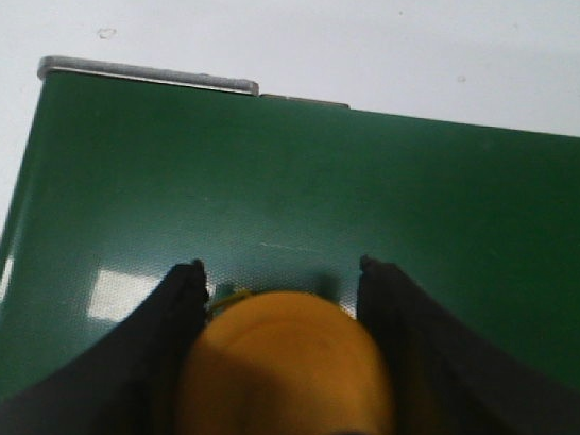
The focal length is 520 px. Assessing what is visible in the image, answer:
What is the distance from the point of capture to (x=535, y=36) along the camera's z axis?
0.874 ft

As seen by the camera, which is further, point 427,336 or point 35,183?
point 35,183

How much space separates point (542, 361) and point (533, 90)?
148mm

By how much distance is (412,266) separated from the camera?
6.82 inches

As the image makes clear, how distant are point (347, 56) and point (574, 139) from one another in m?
0.118

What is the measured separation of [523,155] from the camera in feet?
0.594

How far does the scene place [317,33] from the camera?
263mm

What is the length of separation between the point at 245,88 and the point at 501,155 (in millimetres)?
92

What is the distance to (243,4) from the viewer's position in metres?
0.265

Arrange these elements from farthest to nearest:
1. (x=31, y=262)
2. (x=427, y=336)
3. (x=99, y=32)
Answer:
(x=99, y=32) > (x=31, y=262) > (x=427, y=336)

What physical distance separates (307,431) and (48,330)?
0.111 meters

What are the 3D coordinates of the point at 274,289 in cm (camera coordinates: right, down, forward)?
(-0.5, 2.3, 17.0)

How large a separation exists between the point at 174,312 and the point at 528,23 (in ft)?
0.824

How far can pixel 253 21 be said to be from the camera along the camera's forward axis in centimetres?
26.3

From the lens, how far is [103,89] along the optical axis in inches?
7.06

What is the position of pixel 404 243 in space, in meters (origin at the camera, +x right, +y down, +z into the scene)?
(0.038, 0.008, 0.174)

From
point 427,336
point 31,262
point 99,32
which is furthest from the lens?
point 99,32

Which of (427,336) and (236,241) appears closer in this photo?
(427,336)

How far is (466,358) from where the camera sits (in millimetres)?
81

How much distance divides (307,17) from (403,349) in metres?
0.210

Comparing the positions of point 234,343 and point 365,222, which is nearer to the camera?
point 234,343

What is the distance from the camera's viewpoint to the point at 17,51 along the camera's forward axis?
253 mm

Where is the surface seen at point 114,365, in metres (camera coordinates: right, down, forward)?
(-0.026, 0.022, 0.079)
